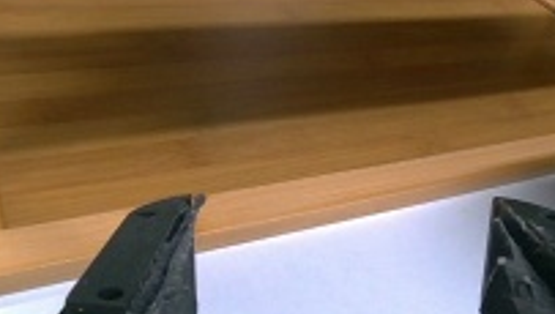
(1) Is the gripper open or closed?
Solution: Open
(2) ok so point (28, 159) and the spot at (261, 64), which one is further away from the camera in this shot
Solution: the spot at (261, 64)
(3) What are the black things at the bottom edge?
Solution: Gripper fingers
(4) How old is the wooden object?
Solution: The photo can't show how old the wooden object is.
